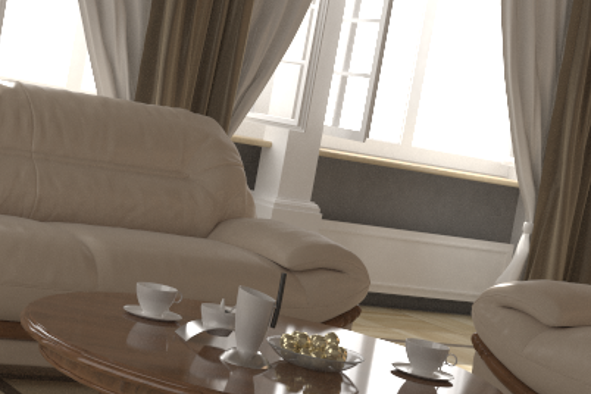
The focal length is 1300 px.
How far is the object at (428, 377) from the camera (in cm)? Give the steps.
Endpoints: (392, 367), (452, 380)
Physical size: about 14.7 cm
Size in pixels = sqrt((452 - 392)^2 + (380 - 367)^2) = 61 px
Depth = focal length * physical size / size in pixels = 1300 * 14.7 / 61 = 313.3 cm
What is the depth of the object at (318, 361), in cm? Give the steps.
Endpoints: (267, 341), (360, 361)
Physical size: about 22.0 cm
Size in pixels = sqrt((360 - 267)^2 + (361 - 341)^2) = 95 px
Depth = focal length * physical size / size in pixels = 1300 * 22.0 / 95 = 301.1 cm
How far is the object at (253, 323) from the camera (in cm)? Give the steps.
Endpoints: (262, 293), (243, 367)
Physical size: about 17.1 cm
Size in pixels = sqrt((262 - 243)^2 + (367 - 293)^2) = 76 px
Depth = focal length * physical size / size in pixels = 1300 * 17.1 / 76 = 292.5 cm
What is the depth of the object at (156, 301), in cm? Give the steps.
Endpoints: (137, 298), (181, 298)
Physical size: about 11.1 cm
Size in pixels = 181 - 137 = 44 px
Depth = focal length * physical size / size in pixels = 1300 * 11.1 / 44 = 328.0 cm
